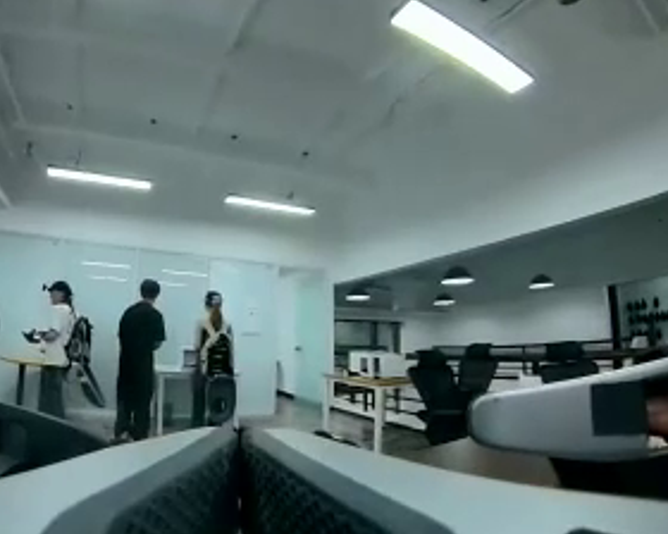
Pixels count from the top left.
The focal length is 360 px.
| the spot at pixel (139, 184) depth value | 4325 millimetres |
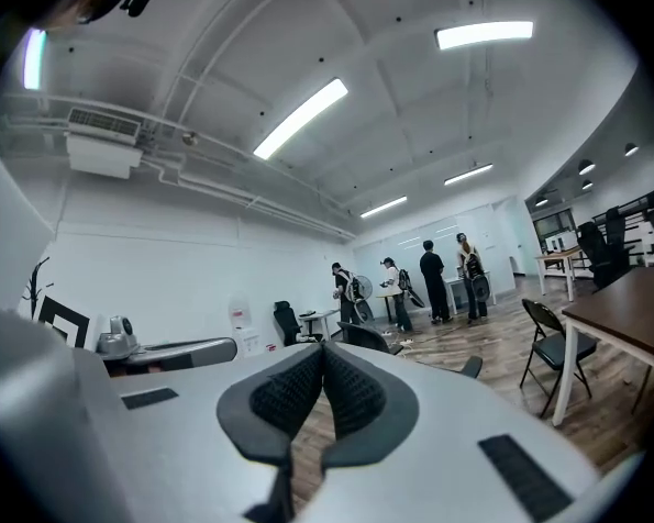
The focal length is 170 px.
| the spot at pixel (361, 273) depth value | 6303 millimetres |
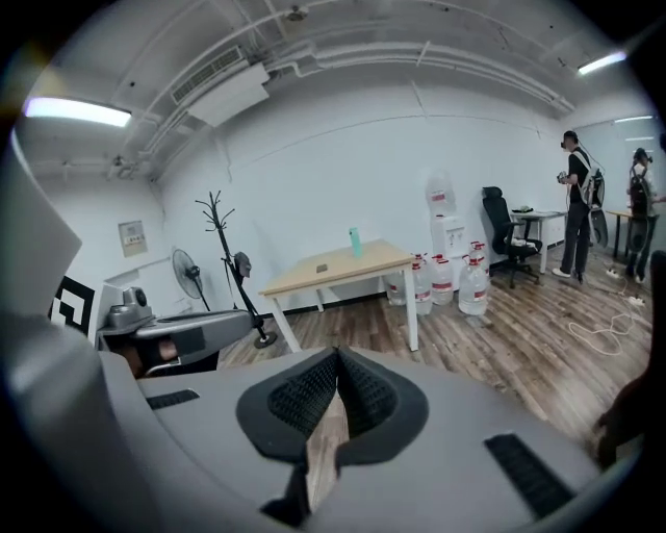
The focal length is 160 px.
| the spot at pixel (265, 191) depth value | 1998 millimetres |
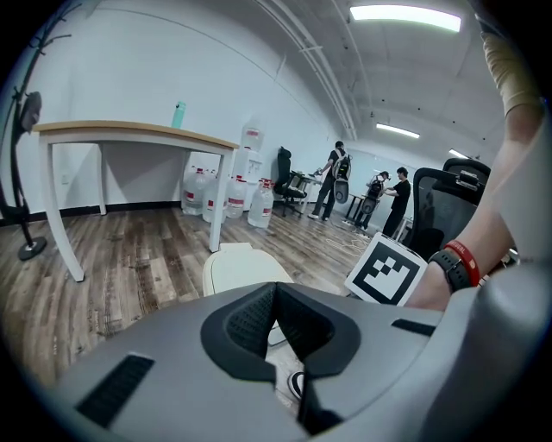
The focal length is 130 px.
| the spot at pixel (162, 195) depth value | 1344 millimetres |
